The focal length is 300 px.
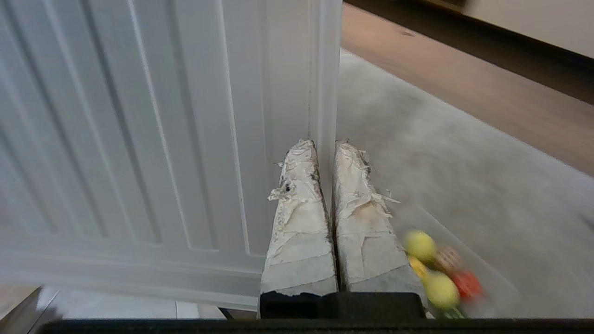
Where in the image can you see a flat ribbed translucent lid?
(139, 139)

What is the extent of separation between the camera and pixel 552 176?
0.81 meters

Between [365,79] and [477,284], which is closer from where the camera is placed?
[477,284]

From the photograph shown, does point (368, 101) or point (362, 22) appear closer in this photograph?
point (368, 101)

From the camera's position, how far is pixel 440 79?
41.24 inches

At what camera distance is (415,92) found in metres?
1.02

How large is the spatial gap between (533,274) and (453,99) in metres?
0.57

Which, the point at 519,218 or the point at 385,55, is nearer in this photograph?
the point at 519,218

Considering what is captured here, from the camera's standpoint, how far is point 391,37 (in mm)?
1204

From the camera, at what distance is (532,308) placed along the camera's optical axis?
0.64 meters

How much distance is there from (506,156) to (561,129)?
0.22 m

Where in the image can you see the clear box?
[492,278]

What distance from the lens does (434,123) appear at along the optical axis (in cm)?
93.5

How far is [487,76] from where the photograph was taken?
3.427 feet

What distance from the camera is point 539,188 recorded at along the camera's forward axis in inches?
31.22

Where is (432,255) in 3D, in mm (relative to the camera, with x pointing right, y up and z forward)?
(321, -207, 714)

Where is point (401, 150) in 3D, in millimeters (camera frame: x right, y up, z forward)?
(306, 54, 885)

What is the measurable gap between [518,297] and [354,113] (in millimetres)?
641

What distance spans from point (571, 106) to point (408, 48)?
55.7 centimetres
